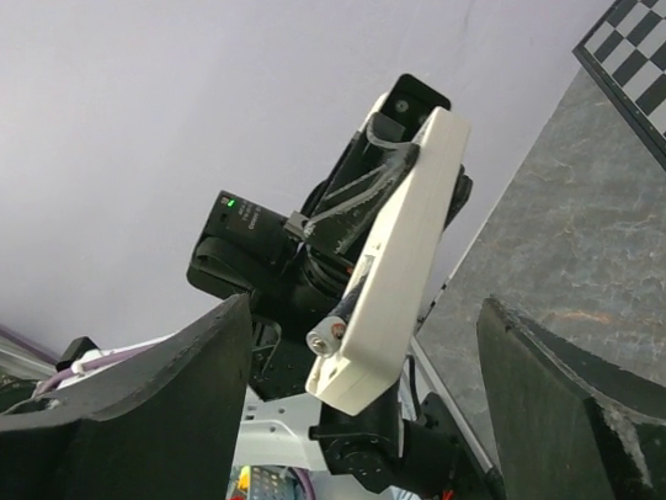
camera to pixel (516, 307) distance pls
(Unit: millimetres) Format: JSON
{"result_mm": 554}
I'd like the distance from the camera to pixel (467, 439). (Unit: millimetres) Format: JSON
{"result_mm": 528}
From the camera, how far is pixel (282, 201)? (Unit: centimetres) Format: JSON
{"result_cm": 74.8}
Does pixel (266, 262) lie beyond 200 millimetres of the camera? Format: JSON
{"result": true}
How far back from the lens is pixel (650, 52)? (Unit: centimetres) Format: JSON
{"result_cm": 50.6}
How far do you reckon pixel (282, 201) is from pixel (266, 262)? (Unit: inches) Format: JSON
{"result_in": 15.3}
